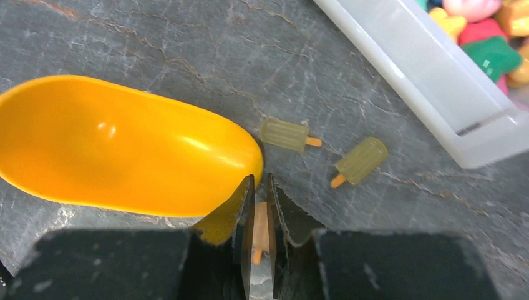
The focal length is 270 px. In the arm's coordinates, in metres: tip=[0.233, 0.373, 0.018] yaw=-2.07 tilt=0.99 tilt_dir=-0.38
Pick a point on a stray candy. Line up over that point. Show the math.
Stray candy: pixel (368, 154)
Going straight down, the gripper lands at: (262, 180)
Error right in the image: about 0.058 m
Error up in the image: about 0.013 m
Image right, in the arm's axes = (cos(yaw), sin(yaw)) = (cos(-2.07), sin(-2.07)) = (-0.479, -0.878)
Image up, in the arm's axes = (-sin(yaw), cos(yaw)) = (0.878, -0.479)
Move = error right * image right + error up * image up = 0.058 * (-0.479, -0.878) + 0.013 * (0.878, -0.479) = (-0.016, -0.057) m
Target = tip + move = (0.233, 0.373) + (-0.016, -0.057) = (0.217, 0.316) m
Distance to move = sqrt((-0.016)^2 + (-0.057)^2) = 0.059 m
Lined up before the move (within 0.02 m)? 0.059 >= 0.02, so no
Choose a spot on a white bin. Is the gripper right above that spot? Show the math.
White bin: pixel (473, 118)
Going straight down, the gripper lands at: (262, 180)
Error right in the image: about 0.091 m
Error up in the image: about 0.025 m
Image right, in the arm's axes = (cos(yaw), sin(yaw)) = (cos(-2.07), sin(-2.07)) = (-0.479, -0.878)
Image up, in the arm's axes = (-sin(yaw), cos(yaw)) = (0.878, -0.479)
Move = error right * image right + error up * image up = 0.091 * (-0.479, -0.878) + 0.025 * (0.878, -0.479) = (-0.022, -0.092) m
Target = tip + move = (0.233, 0.373) + (-0.022, -0.092) = (0.211, 0.281) m
Distance to move = sqrt((-0.022)^2 + (-0.092)^2) = 0.095 m
Lined up (within 0.02 m)? 0.095 >= 0.02, so no
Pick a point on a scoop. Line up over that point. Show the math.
Scoop: pixel (113, 147)
Going straight down, the gripper lands at: (262, 180)
Error right in the image: about -0.076 m
Error up in the image: about 0.018 m
Image right, in the arm's axes = (cos(yaw), sin(yaw)) = (cos(-2.07), sin(-2.07)) = (-0.479, -0.878)
Image up, in the arm's axes = (-sin(yaw), cos(yaw)) = (0.878, -0.479)
Move = error right * image right + error up * image up = -0.076 * (-0.479, -0.878) + 0.018 * (0.878, -0.479) = (0.052, 0.058) m
Target = tip + move = (0.233, 0.373) + (0.052, 0.058) = (0.285, 0.431) m
Distance to move = sqrt(0.052^2 + 0.058^2) = 0.078 m
Lined up before the move (within 0.02 m)? 0.078 >= 0.02, so no
